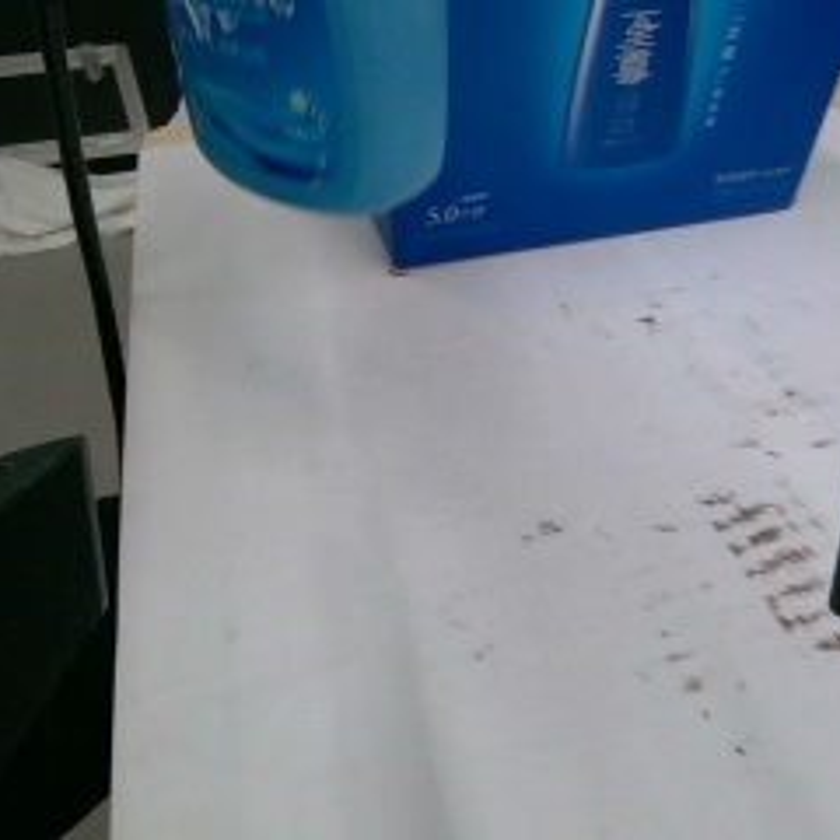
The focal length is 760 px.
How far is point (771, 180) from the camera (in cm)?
43.3
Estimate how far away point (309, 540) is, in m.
0.29
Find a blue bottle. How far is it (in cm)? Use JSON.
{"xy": [309, 75], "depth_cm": 17.6}
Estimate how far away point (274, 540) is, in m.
0.30
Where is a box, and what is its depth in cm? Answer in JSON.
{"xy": [638, 106], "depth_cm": 38.6}
